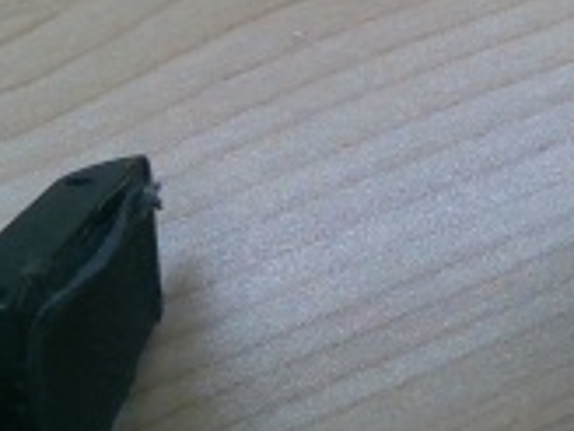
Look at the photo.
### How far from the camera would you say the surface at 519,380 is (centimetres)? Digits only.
10.8

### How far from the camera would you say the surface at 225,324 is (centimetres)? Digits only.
11.3

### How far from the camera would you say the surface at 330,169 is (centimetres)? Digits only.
12.1

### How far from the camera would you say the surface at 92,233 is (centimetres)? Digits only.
8.0

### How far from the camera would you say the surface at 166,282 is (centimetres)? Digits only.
11.6

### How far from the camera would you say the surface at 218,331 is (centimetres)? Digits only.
11.3

